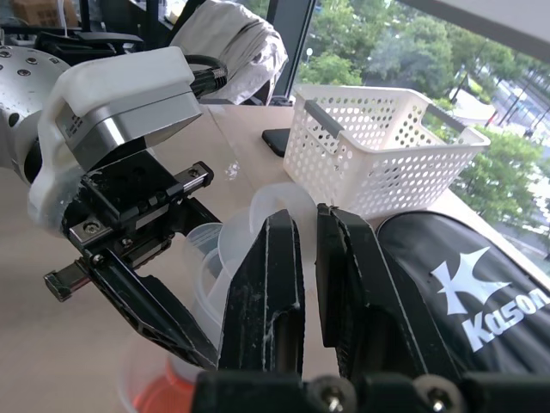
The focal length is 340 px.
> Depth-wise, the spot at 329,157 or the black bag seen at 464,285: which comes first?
The black bag seen at 464,285
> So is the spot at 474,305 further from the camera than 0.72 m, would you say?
No
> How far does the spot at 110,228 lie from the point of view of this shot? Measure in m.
0.154 m
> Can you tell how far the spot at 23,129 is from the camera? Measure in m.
0.163 m
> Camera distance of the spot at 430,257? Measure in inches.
14.4 in
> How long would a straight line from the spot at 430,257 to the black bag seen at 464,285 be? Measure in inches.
1.7 in
